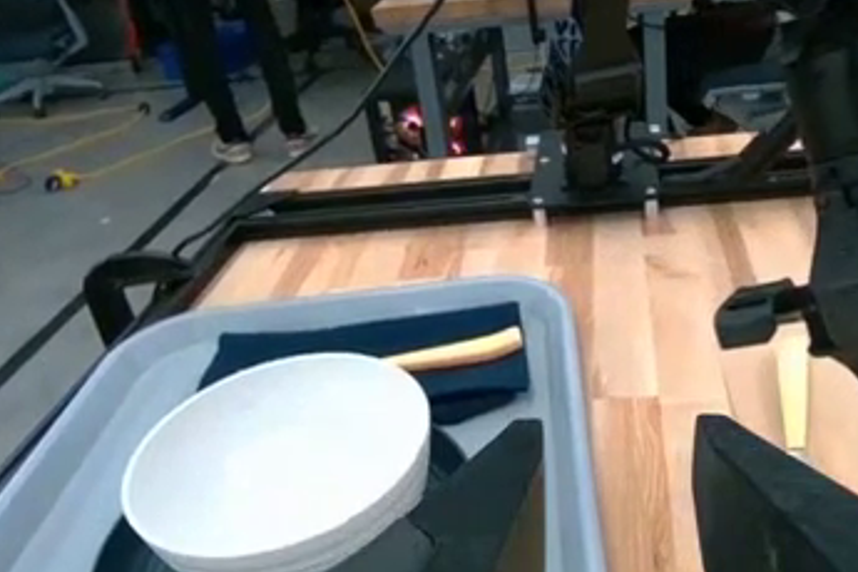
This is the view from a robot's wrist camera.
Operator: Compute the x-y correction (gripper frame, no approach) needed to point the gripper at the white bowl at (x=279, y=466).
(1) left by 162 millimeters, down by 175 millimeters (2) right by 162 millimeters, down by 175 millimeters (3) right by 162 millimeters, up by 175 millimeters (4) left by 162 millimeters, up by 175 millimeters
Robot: (1) left by 162 millimeters, down by 175 millimeters
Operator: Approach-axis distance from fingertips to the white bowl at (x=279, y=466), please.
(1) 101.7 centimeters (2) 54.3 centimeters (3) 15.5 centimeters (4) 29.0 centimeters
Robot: (4) 29.0 centimeters
